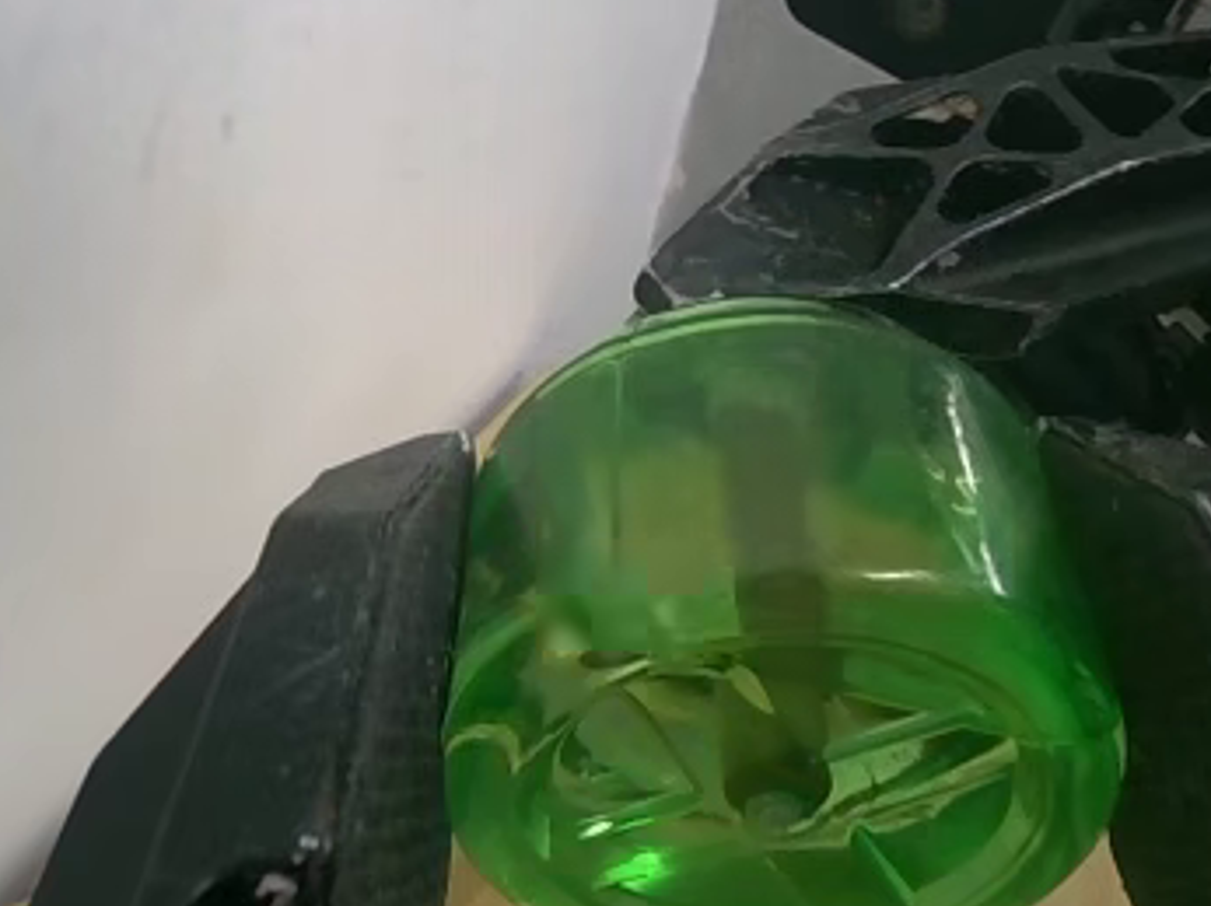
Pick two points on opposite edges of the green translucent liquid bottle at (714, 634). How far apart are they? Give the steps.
Real size ~ 3.7 cm
Endpoints: (463, 634), (1090, 634)
Size in pixels = 1090 - 463 = 627 px
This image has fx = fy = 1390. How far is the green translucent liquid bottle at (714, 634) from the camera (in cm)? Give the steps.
Distance from the camera = focal length * real size / size in pixels = 1390 * 3.7 / 627 = 8.2 cm
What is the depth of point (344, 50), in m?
0.371
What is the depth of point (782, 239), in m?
0.105
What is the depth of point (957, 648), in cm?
7.8
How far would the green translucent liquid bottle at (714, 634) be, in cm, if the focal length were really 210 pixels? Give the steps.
Distance from the camera = focal length * real size / size in pixels = 210 * 3.7 / 627 = 1.2 cm
